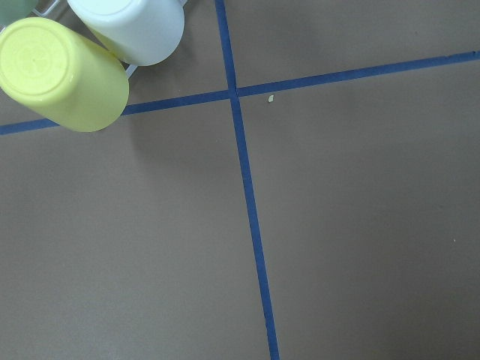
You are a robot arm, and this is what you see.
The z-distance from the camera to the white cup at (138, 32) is 10 inches.
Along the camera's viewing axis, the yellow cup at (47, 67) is 9 inches out.
